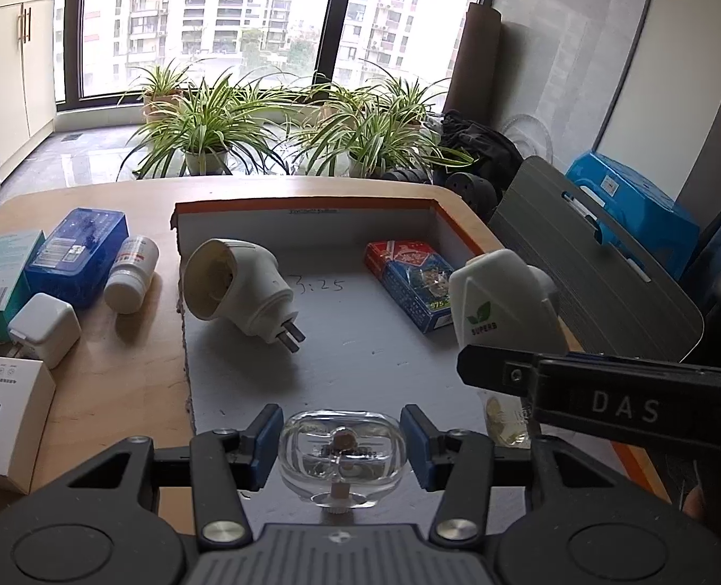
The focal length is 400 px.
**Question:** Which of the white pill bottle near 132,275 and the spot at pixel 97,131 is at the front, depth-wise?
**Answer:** The white pill bottle near 132,275 is nearer the lens.

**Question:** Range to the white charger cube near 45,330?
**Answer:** About 182 mm.

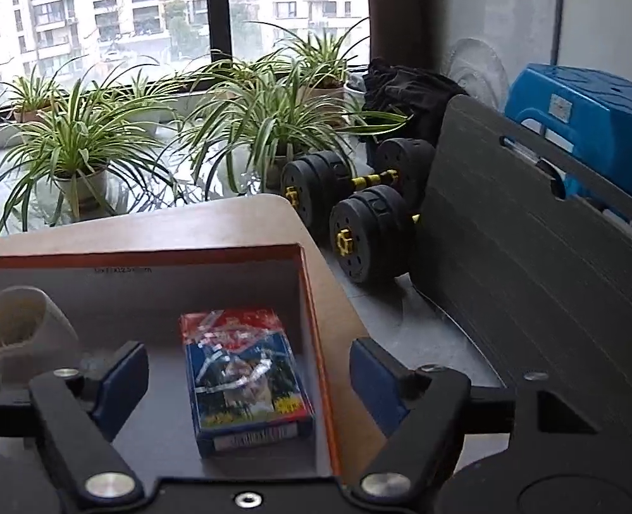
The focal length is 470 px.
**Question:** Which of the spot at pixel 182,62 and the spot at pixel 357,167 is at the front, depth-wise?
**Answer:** The spot at pixel 357,167 is nearer the lens.

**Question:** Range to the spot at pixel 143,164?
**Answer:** About 1048 mm.

